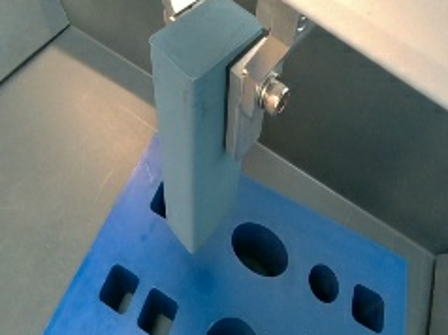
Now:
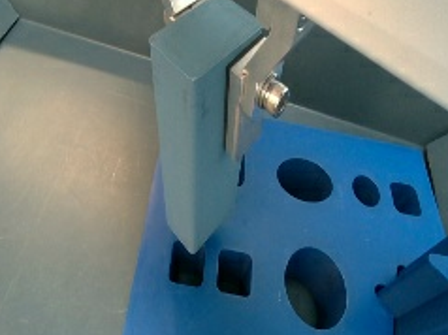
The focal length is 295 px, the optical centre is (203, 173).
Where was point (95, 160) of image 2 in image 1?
[91, 165]
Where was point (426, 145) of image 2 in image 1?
[437, 255]
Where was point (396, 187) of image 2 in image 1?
[361, 291]
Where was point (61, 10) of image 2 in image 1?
[100, 25]
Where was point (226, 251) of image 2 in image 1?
[157, 291]
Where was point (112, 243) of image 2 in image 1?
[82, 244]
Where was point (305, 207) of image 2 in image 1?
[250, 277]
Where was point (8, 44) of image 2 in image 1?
[55, 46]
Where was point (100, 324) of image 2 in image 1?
[52, 312]
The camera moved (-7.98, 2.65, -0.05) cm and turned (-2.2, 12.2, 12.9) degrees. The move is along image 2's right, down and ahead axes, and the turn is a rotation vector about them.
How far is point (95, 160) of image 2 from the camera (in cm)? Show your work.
Match in image 1: (91, 165)
Lens distortion: small
With the camera's turn undone = (91, 165) rotated by (2.2, -12.2, -12.9) degrees = (12, 188)
Disparity in x = 12 - 95 = -83 px
Pixels from centre = 12 - 203 = -191 px
Depth = (focal length * move right - pixels from centre * move ahead) / disparity = (295 * (-7.98) - (-191) * (-0.05)) / (-83) = (-2354.1 - 9.55) / (-83) = -2363.65 / (-83) = 28.5 cm
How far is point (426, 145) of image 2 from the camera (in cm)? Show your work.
Match in image 1: (437, 255)
Lens distortion: small, but non-square pixels can throw off triangulation
Estimated depth ≈ 33.0 cm
